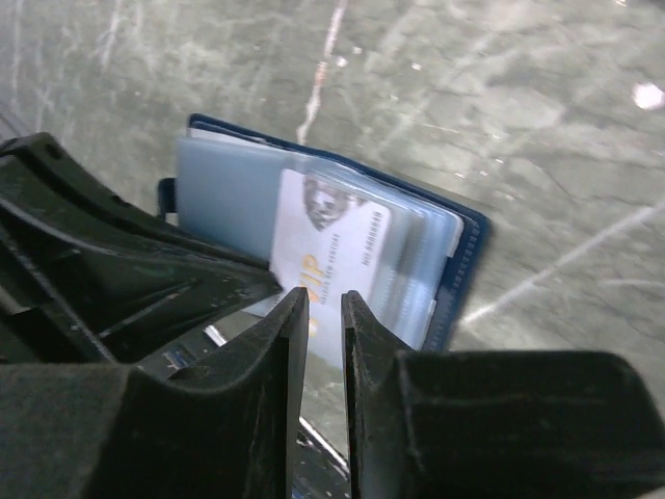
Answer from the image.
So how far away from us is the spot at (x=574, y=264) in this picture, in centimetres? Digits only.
13.9
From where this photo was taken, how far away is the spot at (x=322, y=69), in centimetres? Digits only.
18.2
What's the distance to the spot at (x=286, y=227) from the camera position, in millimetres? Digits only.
191
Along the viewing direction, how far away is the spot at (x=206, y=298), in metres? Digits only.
0.195
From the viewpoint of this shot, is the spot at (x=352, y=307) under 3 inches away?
no
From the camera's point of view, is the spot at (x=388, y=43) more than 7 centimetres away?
yes
